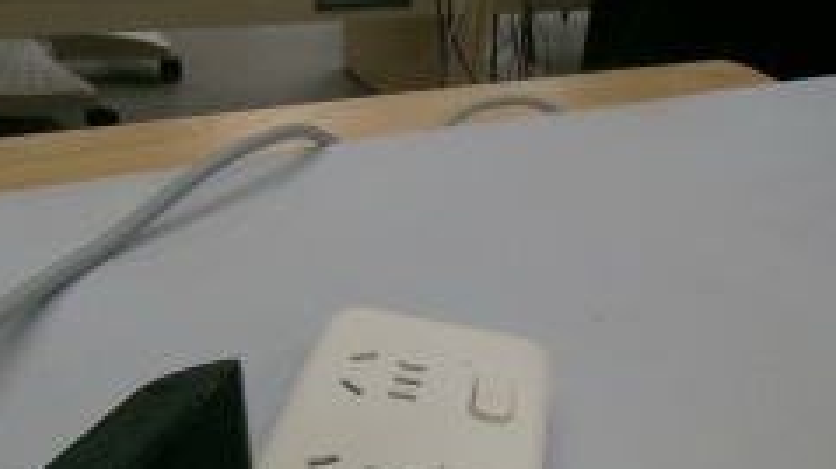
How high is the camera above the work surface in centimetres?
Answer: It's 17.4 cm up.
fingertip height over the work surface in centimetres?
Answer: I'd estimate 9.9 cm.
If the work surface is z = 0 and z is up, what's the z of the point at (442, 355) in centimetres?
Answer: Its height is 2.9 cm.
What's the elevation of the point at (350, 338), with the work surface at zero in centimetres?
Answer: Its height is 2.9 cm.
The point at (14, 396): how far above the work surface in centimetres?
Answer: It's 0.0 cm up.
